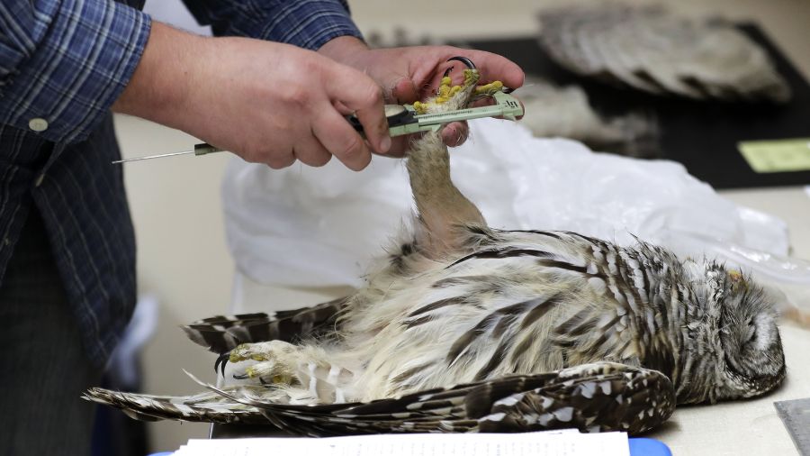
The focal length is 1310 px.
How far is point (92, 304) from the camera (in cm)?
93.5
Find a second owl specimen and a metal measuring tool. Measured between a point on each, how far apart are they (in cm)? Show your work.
Second owl specimen: at (492, 334), depth ≈ 77.7 cm
Metal measuring tool: at (400, 121), depth ≈ 77.4 cm
Offset in the image plane ≈ 13.7 cm
Depth offset = 77.7 - 77.4 = 0.3 cm
Total distance = √(offset in the image plane² + depth offset²) = √(13.7² + 0.3²) = 13.7 cm
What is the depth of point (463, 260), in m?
0.814
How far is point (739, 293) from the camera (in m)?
0.832
